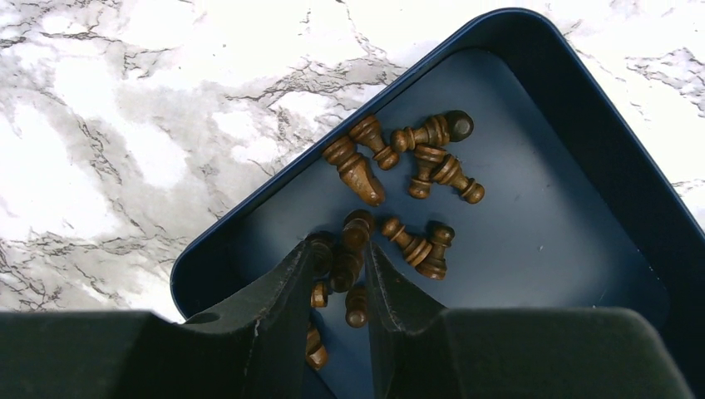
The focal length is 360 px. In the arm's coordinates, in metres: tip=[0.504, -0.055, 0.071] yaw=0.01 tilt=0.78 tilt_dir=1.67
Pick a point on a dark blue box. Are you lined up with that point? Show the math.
Dark blue box: pixel (582, 109)
Where the gripper would land if lowered vertically: (343, 239)
Error right in the image ≈ 0.097 m
Error up in the image ≈ 0.056 m
Image right, in the arm's axes = (cos(yaw), sin(yaw)) = (cos(0.01), sin(0.01)) = (1.000, 0.010)
Image up, in the arm's axes = (-sin(yaw), cos(yaw)) = (-0.010, 1.000)
Move = error right × image right + error up × image up = 0.097 × (1.000, 0.010) + 0.056 × (-0.010, 1.000) = (0.096, 0.057) m
New position = tip + move = (0.504, -0.055) + (0.096, 0.057) = (0.600, 0.002) m
Distance to move = √(0.096² + 0.057²) = 0.112 m
Lined up (within 0.02 m)? 0.112 ≥ 0.02, so no
